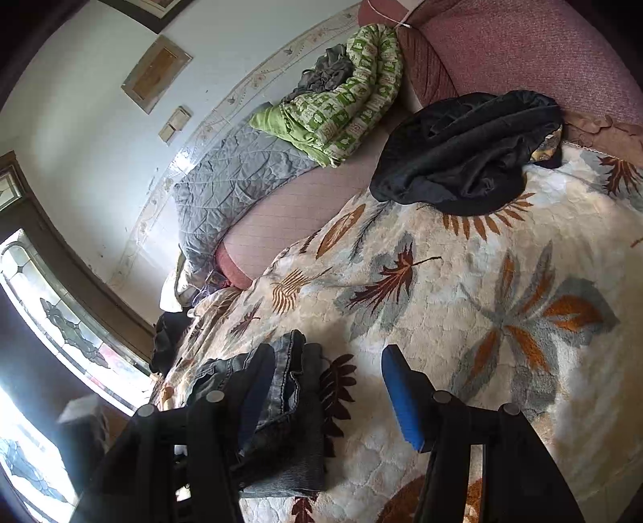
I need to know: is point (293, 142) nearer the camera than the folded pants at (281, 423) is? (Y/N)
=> N
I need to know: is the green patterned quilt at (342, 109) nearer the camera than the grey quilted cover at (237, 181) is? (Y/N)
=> Y
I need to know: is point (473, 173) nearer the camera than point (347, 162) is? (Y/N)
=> Y
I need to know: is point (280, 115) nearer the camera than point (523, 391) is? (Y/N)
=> N
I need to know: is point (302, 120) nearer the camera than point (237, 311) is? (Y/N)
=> Y
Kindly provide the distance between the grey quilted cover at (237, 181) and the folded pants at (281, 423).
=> 26.2 in
